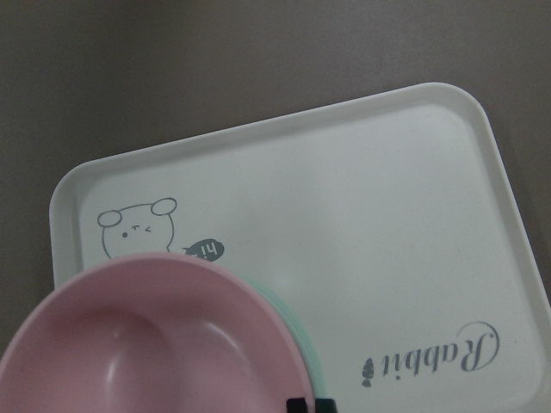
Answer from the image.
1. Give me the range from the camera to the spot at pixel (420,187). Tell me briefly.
267 millimetres, roughly.
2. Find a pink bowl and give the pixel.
(164,345)
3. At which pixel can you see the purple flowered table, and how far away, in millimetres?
The camera can't see the purple flowered table from here.
